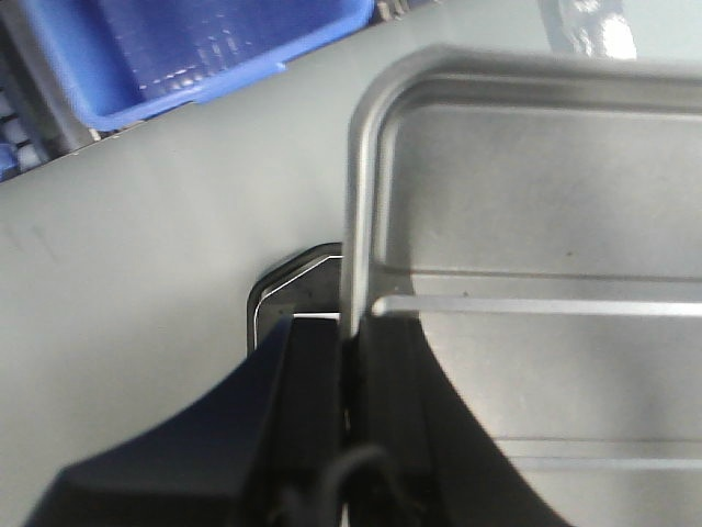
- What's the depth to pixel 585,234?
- 13.8cm
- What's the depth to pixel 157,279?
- 95.5cm
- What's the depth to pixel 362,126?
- 11.8cm
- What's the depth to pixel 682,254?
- 13.9cm
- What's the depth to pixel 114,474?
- 5.8cm
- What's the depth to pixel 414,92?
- 11.7cm
